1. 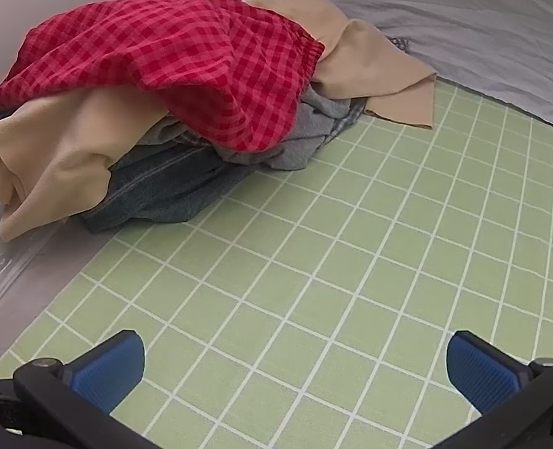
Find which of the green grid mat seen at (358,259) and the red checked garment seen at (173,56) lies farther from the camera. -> the green grid mat
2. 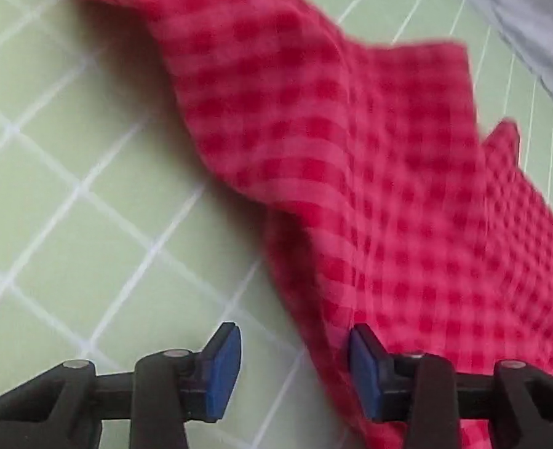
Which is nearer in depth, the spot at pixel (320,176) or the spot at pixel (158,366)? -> the spot at pixel (158,366)
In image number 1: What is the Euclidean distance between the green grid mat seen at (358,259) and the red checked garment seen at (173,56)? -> 22.1 cm
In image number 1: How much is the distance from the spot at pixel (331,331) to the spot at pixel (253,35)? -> 27.8 cm
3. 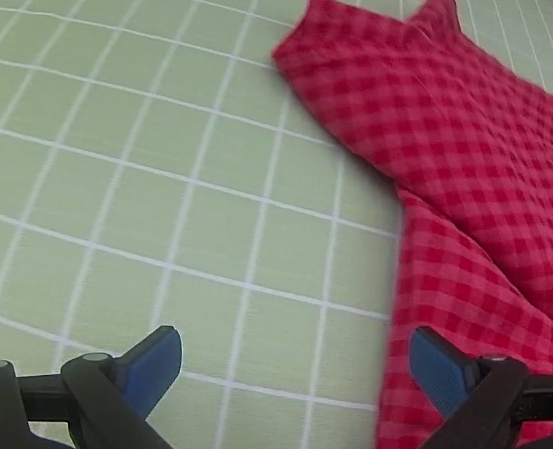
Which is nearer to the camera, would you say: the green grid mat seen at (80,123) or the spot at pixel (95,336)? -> the spot at pixel (95,336)
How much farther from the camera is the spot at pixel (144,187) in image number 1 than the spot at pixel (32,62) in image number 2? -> 22.6 cm
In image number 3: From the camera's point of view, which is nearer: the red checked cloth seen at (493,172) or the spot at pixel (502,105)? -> the red checked cloth seen at (493,172)
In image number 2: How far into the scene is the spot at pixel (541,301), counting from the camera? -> 26.6 cm
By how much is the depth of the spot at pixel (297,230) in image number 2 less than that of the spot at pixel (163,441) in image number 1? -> 8.9 cm
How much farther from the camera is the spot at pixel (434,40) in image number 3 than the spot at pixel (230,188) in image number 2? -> 11.3 cm
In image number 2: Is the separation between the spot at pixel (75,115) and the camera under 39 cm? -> yes
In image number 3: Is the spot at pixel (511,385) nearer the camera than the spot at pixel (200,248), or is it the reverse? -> the spot at pixel (511,385)
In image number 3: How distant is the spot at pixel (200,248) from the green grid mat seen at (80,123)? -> 9.8 cm
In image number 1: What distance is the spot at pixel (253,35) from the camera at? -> 41.4 cm
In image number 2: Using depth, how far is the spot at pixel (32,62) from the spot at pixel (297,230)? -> 13.4 cm
